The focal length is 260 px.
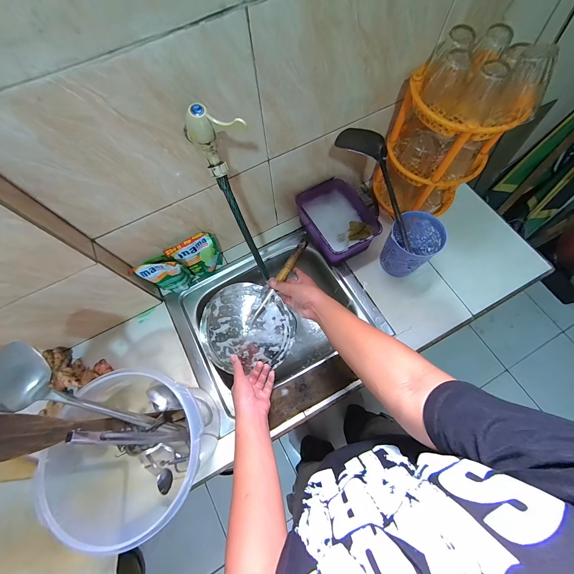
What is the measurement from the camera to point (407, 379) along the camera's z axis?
0.37m

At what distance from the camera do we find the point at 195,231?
2.133ft

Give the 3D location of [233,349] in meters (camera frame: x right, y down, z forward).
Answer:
(-0.126, 0.148, 0.620)

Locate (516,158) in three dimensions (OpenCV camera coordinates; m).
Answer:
(1.148, -0.641, 1.317)

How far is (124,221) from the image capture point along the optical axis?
51.6 cm

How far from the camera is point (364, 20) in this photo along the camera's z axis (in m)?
0.43

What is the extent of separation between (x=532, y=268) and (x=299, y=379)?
2.403 ft

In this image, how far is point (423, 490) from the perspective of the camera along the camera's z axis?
0.821 feet

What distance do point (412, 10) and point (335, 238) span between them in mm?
439

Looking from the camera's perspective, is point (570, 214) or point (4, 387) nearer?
point (4, 387)

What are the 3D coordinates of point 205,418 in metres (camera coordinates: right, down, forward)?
(-0.194, 0.313, 0.630)

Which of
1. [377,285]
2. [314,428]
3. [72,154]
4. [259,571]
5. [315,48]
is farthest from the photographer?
[314,428]

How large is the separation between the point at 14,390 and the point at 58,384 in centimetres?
27.1

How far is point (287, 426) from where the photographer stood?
0.62 m

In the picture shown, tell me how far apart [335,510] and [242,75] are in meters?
0.61

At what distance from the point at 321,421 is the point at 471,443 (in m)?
1.23

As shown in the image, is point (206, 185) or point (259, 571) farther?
point (206, 185)

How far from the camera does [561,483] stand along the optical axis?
18.8cm

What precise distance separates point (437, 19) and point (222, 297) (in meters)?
0.69

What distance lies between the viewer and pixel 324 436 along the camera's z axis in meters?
1.35

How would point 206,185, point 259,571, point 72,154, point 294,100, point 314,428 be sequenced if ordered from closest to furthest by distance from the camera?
1. point 259,571
2. point 72,154
3. point 294,100
4. point 206,185
5. point 314,428

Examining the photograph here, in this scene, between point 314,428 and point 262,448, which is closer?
point 262,448

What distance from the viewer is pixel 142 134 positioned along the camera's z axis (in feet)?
1.34
